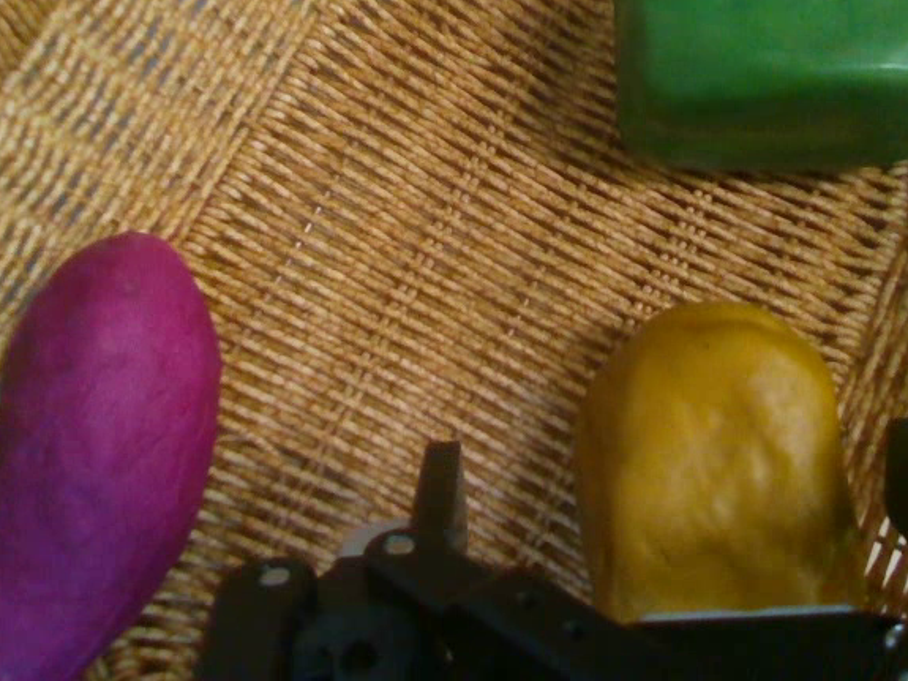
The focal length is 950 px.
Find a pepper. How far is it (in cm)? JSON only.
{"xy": [712, 492], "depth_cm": 19.9}
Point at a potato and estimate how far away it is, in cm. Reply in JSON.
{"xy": [106, 416], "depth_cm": 21.0}
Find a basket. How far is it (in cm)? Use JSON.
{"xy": [359, 116], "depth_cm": 27.6}
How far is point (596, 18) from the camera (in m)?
0.283
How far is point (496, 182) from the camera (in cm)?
27.3
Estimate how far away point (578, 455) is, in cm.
22.9
